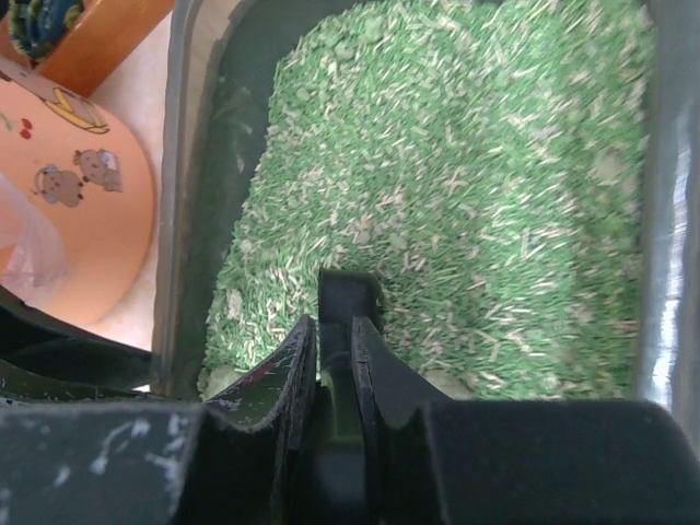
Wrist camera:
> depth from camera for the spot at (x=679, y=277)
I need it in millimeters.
129 mm from the camera.
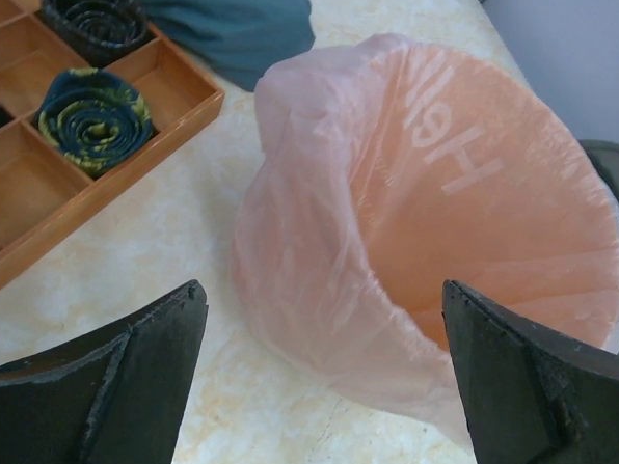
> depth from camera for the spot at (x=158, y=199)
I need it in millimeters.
429 mm from the camera.
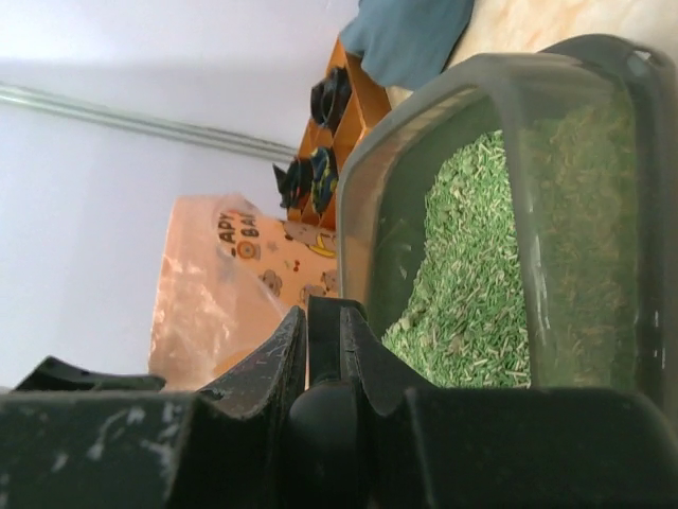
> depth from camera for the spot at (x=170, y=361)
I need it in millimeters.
406 mm from the camera.
